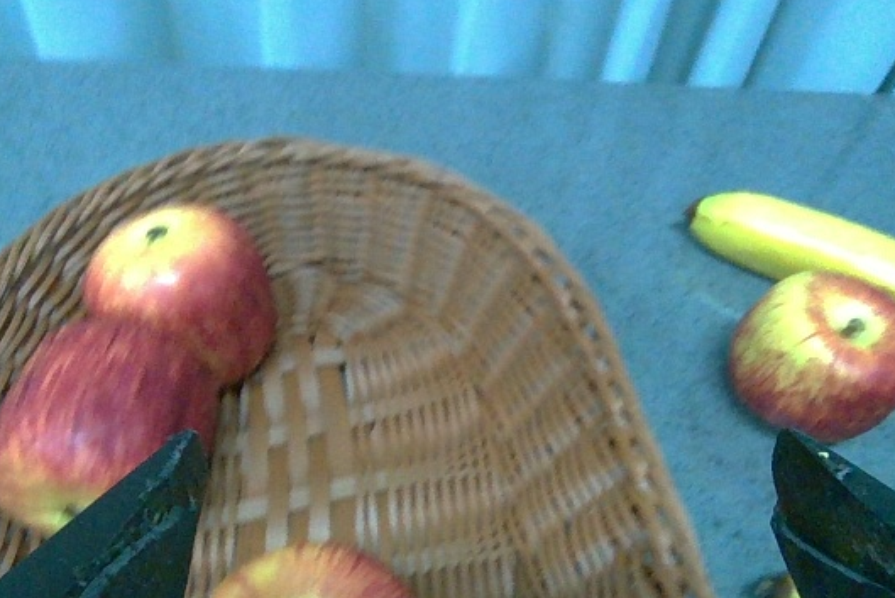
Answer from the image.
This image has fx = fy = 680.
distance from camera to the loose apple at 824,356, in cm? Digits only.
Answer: 26.1
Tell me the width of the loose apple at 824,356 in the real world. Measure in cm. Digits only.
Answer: 7.2
